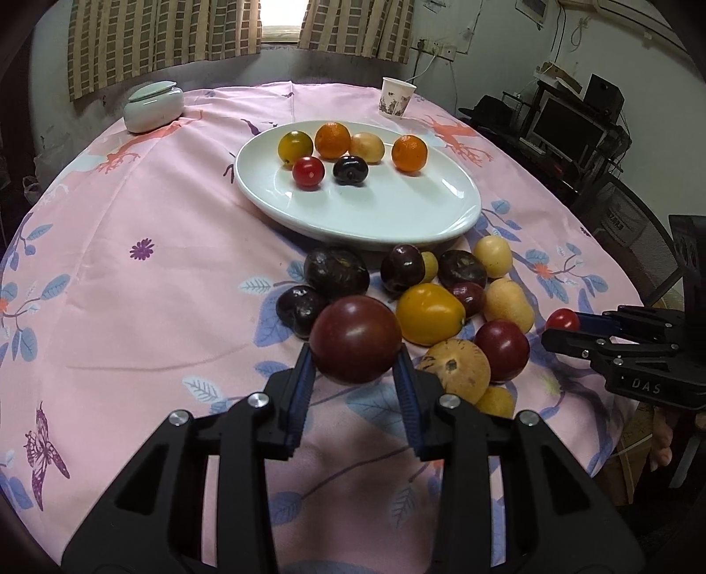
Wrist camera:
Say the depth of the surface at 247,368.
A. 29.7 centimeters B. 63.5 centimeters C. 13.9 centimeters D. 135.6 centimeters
C
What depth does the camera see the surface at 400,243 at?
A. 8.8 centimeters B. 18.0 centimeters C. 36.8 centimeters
B
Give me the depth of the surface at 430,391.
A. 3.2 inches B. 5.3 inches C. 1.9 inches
A
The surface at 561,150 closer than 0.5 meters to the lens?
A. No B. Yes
A
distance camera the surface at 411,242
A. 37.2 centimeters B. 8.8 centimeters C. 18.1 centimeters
C
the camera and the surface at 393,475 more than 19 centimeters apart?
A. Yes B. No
B
